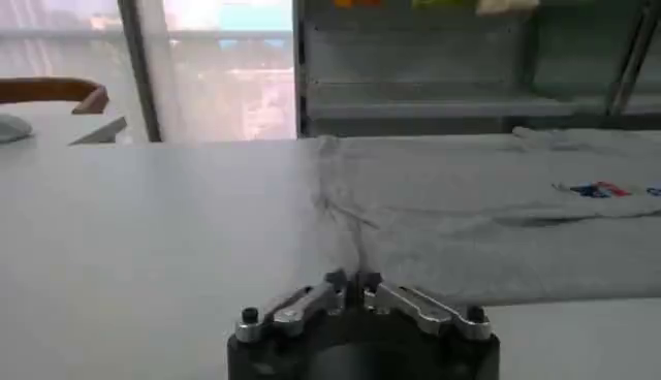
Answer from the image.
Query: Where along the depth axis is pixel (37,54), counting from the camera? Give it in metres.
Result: about 1.43 metres
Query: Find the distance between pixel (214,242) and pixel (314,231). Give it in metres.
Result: about 0.08 metres
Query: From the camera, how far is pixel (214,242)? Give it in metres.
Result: about 0.27 metres
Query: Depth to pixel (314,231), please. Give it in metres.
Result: about 0.29 metres
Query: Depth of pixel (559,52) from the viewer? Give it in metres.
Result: about 1.22 metres
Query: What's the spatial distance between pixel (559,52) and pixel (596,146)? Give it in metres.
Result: about 0.96 metres
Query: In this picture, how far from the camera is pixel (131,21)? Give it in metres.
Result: about 1.41 metres
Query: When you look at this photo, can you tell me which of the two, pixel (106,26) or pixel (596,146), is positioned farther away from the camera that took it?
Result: pixel (106,26)
